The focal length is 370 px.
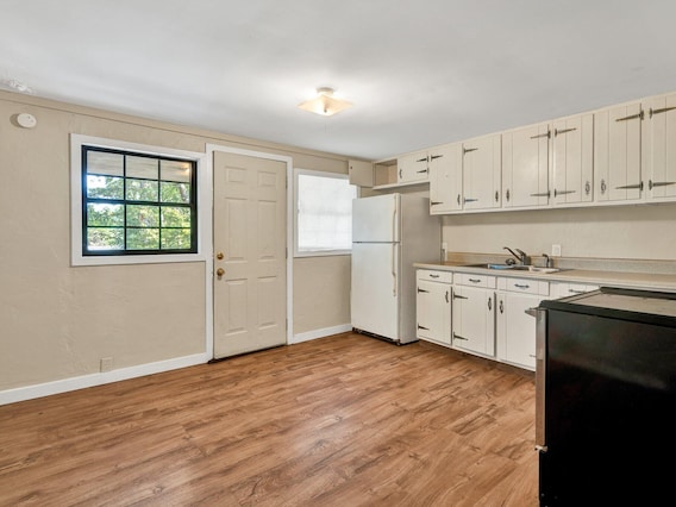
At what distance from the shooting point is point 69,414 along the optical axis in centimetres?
256

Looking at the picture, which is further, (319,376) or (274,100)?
(319,376)

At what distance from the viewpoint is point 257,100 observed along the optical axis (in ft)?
9.19

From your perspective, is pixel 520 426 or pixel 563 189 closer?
pixel 520 426

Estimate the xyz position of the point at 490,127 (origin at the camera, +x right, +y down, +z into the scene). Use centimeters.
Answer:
(145, -119, 352)

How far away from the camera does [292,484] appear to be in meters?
1.86

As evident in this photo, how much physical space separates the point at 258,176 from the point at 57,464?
287cm

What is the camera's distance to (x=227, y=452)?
214 centimetres

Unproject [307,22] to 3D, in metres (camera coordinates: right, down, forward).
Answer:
(-0.15, -1.13, 1.79)

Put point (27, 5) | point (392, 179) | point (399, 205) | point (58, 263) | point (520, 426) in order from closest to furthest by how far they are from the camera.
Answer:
point (27, 5) < point (520, 426) < point (58, 263) < point (399, 205) < point (392, 179)

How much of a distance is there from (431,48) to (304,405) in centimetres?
249

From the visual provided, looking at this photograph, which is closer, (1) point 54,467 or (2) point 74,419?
(1) point 54,467

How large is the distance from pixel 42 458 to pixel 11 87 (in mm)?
2461

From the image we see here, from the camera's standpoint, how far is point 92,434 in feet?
7.59

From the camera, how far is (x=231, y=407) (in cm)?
270

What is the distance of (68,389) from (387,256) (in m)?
3.20

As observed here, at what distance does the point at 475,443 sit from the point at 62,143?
144 inches

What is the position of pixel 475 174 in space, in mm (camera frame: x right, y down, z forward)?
(1415, -817, 3818)

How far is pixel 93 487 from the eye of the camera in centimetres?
183

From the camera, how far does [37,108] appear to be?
2.77 metres

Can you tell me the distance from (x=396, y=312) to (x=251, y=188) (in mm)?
2100

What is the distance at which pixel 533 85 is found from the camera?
99.9 inches

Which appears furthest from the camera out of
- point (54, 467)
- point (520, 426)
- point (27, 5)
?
point (520, 426)
